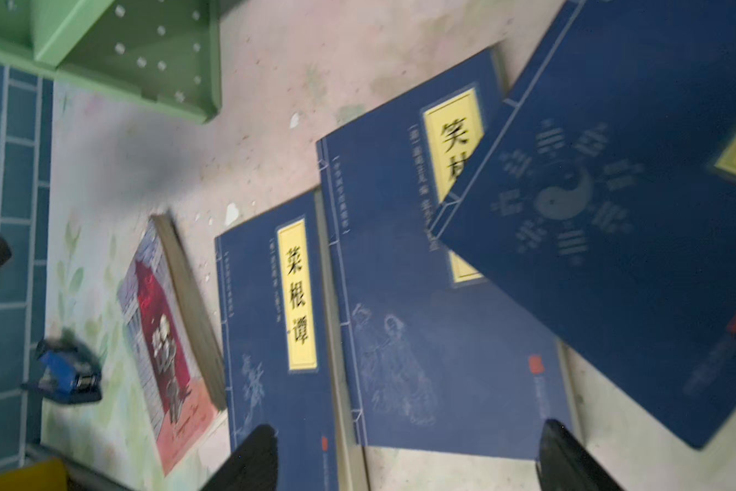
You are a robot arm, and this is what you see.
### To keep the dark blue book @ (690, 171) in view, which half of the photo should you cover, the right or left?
left

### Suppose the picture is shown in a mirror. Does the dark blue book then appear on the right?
no

